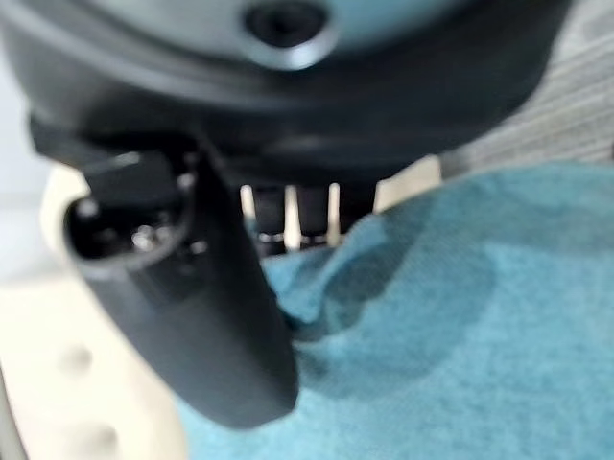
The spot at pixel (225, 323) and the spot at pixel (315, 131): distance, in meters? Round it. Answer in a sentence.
The Euclidean distance from the spot at pixel (225, 323) to the spot at pixel (315, 131) measures 0.06 meters.
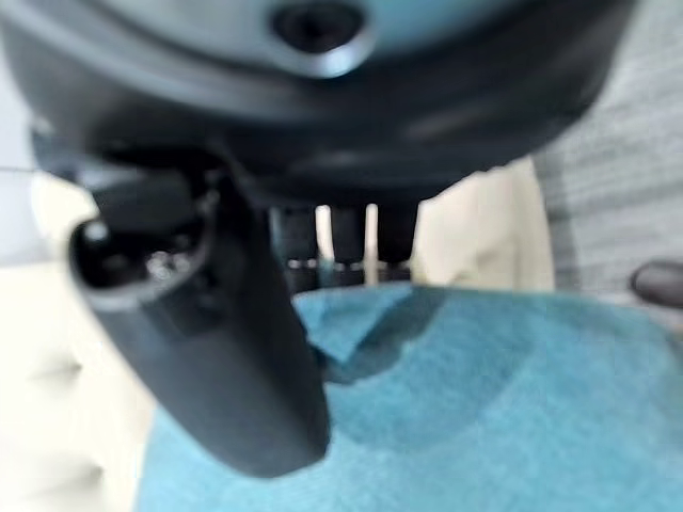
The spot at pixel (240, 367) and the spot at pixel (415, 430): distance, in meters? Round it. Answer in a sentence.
The Euclidean distance from the spot at pixel (240, 367) to the spot at pixel (415, 430) measures 0.09 meters.
